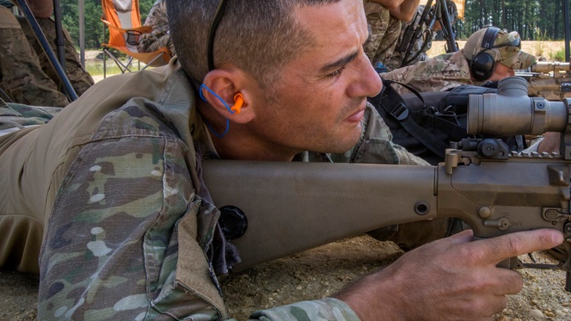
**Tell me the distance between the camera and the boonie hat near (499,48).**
230 cm

